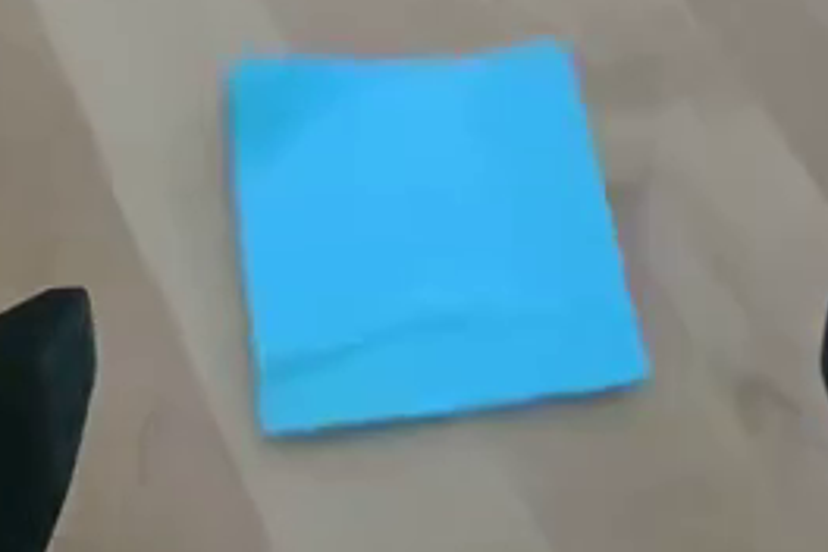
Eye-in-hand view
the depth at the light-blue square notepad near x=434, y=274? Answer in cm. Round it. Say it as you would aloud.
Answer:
Twenty centimetres
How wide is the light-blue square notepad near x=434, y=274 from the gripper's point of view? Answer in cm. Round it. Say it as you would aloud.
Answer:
Eight centimetres
